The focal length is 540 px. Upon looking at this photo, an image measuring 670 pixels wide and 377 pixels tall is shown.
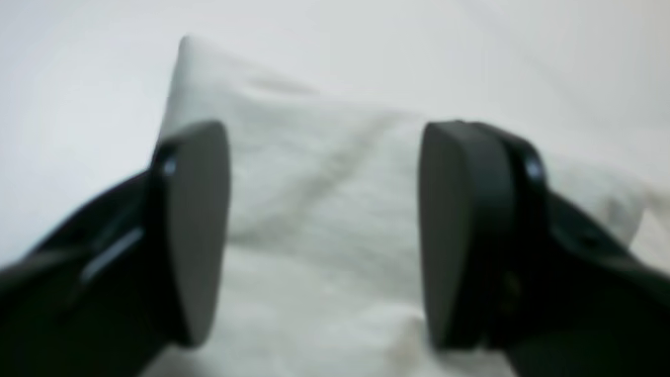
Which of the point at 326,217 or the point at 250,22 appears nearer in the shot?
the point at 326,217

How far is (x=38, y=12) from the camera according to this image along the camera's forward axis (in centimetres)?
20.8

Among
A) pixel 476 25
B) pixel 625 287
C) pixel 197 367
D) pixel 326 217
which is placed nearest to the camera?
pixel 625 287

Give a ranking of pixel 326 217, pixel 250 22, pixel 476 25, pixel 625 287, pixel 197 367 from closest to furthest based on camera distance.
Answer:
1. pixel 625 287
2. pixel 197 367
3. pixel 326 217
4. pixel 250 22
5. pixel 476 25

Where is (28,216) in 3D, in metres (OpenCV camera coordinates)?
(-0.098, 0.009, 0.170)

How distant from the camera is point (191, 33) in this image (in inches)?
9.15

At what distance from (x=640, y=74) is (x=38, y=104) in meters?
0.369

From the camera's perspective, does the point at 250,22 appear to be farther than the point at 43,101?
Yes

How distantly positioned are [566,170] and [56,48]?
0.217 m

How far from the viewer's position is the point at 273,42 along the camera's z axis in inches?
9.79

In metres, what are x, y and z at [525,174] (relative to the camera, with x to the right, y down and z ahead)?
(0.030, -0.002, 0.085)

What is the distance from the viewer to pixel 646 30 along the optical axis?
0.409 meters

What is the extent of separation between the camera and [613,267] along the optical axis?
0.070 metres

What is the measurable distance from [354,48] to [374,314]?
138 mm

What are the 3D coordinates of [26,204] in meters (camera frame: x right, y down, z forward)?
(-0.099, 0.005, 0.171)

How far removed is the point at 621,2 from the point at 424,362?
357mm

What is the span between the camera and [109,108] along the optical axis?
0.654 ft

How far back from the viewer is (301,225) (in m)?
0.194

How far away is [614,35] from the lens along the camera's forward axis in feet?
1.258

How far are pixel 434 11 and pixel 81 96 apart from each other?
0.659 feet

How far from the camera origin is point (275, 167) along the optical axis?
19.8 centimetres

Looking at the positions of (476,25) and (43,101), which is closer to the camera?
(43,101)

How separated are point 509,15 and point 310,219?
224 millimetres
